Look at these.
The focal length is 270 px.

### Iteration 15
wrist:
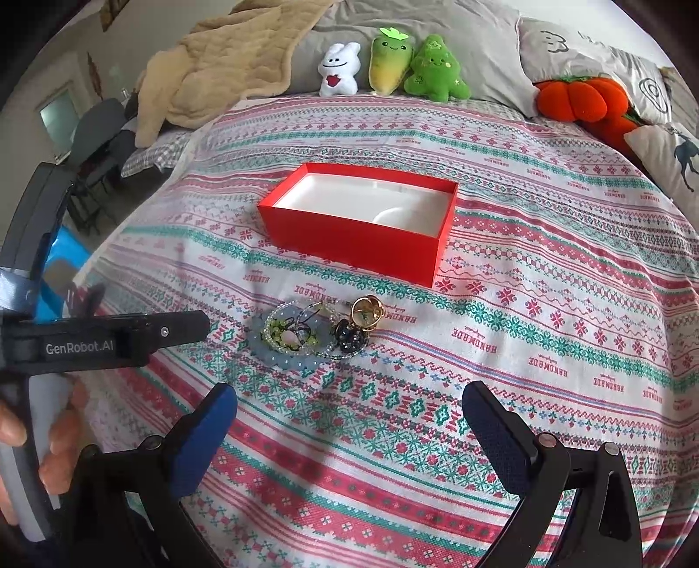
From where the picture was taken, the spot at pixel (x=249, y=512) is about 13.3 centimetres away.
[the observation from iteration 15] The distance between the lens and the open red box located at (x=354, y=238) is 22.5 centimetres.
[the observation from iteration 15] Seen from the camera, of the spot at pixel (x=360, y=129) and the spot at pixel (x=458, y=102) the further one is the spot at pixel (x=458, y=102).

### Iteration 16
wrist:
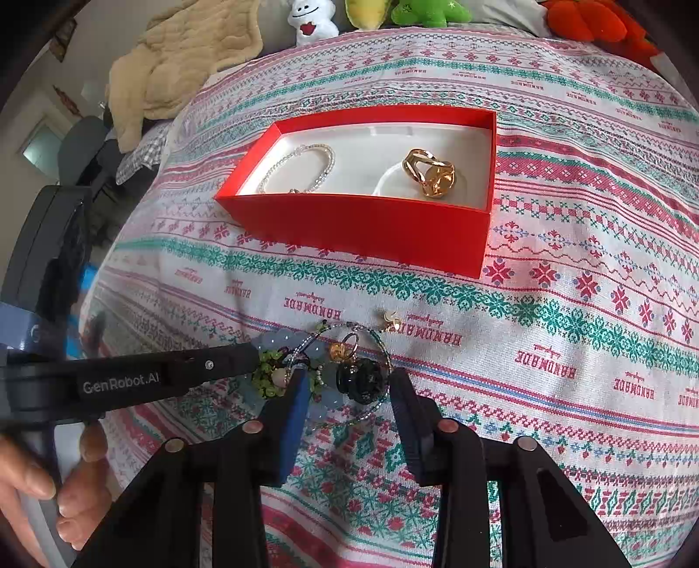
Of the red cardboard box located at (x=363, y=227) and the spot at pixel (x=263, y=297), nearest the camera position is the red cardboard box located at (x=363, y=227).
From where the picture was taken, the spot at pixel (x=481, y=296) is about 13.2 centimetres away.
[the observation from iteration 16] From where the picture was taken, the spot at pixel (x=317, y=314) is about 16.6 centimetres away.
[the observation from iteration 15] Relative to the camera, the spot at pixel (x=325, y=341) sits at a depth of 21.5 centimetres.
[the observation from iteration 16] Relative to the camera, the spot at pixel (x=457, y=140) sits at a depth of 13.5 centimetres.
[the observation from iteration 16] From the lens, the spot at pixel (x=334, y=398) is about 14.5 centimetres away.
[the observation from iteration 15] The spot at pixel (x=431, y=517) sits 12.7 centimetres from the camera.
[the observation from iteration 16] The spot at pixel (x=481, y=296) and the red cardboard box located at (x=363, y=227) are 7.4 centimetres apart.
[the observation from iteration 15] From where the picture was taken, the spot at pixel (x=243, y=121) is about 51.8 centimetres away.
